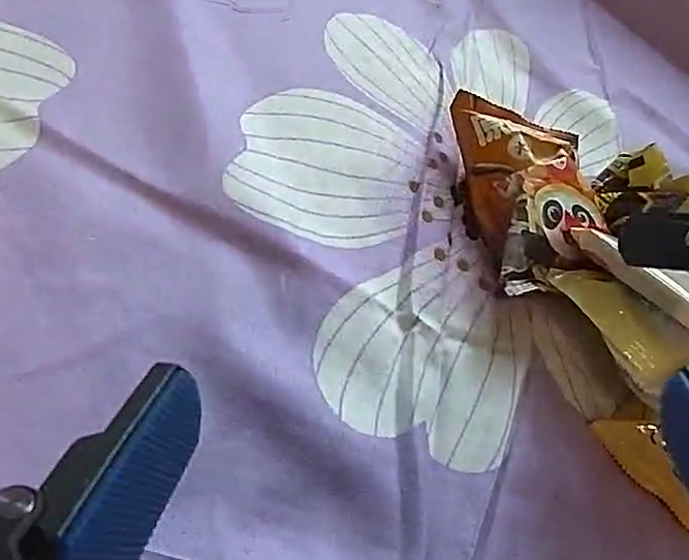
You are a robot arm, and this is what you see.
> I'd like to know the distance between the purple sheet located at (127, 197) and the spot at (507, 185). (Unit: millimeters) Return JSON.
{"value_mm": 152}
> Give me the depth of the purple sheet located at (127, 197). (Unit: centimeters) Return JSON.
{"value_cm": 20.1}
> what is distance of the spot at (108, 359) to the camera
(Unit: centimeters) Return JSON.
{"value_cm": 17.6}
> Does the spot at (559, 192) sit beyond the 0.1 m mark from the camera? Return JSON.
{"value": true}
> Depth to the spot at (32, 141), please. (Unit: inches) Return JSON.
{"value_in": 7.6}
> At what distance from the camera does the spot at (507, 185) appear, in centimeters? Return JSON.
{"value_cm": 25.7}
